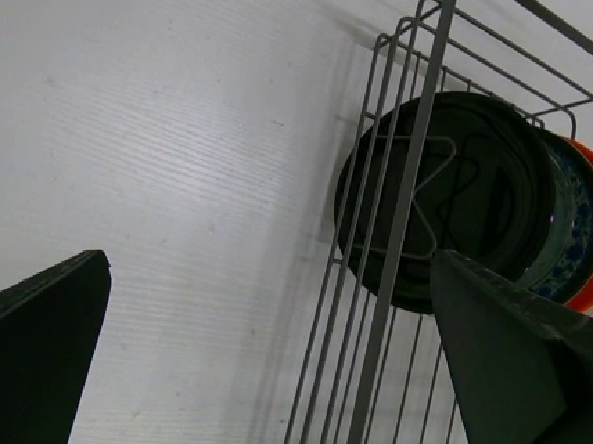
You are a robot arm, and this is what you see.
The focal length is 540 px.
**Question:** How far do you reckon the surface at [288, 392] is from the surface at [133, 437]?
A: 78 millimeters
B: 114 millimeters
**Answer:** B: 114 millimeters

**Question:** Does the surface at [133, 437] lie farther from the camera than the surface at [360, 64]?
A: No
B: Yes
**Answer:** A: No

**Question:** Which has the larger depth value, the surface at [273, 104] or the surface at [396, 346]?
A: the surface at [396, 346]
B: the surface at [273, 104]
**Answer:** A: the surface at [396, 346]

